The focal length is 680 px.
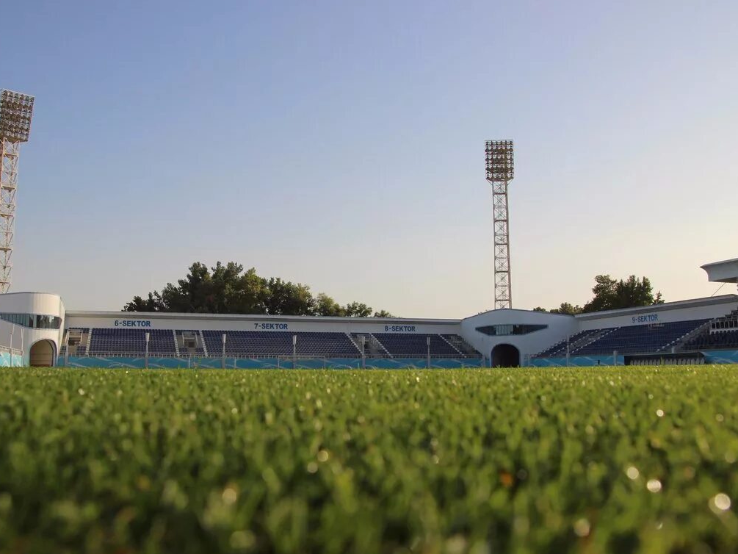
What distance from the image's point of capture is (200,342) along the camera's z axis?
49.6 metres

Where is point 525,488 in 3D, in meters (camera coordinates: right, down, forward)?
(0.47, 0.64, 2.06)

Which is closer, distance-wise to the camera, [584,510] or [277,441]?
[584,510]

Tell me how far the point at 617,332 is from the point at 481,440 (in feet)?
166

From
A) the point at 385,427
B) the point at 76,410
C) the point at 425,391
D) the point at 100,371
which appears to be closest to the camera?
the point at 385,427

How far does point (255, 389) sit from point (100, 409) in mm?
2152

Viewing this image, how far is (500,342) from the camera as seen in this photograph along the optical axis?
176ft

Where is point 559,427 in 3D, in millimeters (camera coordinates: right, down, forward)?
(887, 706, 3196)

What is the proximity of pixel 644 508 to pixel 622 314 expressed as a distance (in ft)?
175

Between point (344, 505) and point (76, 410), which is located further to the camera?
point (76, 410)

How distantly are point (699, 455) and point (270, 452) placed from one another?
1582 millimetres

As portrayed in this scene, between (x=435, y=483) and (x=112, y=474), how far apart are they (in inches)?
40.7

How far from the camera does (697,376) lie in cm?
855

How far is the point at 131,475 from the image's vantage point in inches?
82.8

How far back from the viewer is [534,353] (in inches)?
2095

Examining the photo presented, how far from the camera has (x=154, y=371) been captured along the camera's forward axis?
11.3m

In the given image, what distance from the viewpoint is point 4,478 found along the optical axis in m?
2.03

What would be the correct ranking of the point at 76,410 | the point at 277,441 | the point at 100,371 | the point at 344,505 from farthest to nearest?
the point at 100,371, the point at 76,410, the point at 277,441, the point at 344,505

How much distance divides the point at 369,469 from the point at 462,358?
52.0 metres

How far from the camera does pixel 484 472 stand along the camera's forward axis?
2160 mm

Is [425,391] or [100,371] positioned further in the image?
[100,371]

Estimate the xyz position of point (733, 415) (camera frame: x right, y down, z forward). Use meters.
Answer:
(1.98, 0.75, 3.75)

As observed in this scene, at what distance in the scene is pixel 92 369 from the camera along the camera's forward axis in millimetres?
10546
